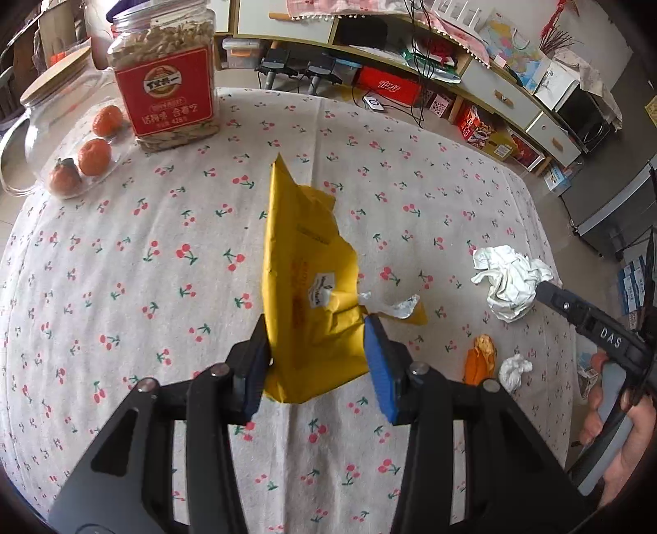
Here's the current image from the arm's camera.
Estimate how far from the lens the spot at [295, 128] is. (in m)
=> About 0.236 meters
What is the distance between the camera and the spot at [285, 321] in m?
=> About 0.100 meters
Guess how far the spot at [217, 237] is from the lens. (in m)
=> About 0.174 meters
